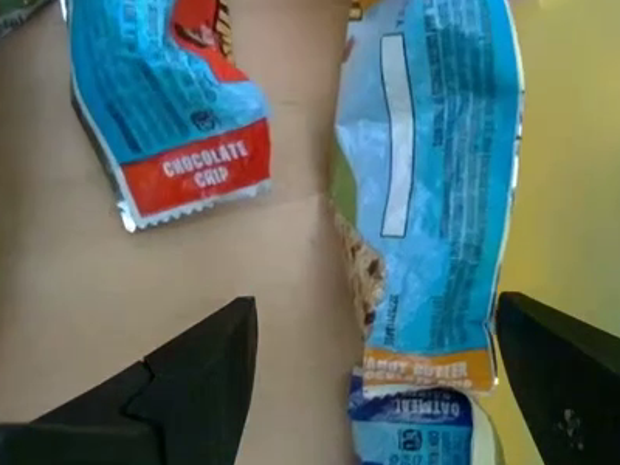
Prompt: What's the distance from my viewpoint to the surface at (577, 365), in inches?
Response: Roughly 3.0 inches

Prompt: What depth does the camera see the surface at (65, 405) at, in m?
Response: Roughly 0.065 meters

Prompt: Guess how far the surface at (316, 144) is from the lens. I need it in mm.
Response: Roughly 125 millimeters

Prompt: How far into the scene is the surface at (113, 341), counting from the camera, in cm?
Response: Roughly 10.8 centimeters

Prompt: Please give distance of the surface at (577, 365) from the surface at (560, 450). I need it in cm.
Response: Roughly 1.7 centimeters

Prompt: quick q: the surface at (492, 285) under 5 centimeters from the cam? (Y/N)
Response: N

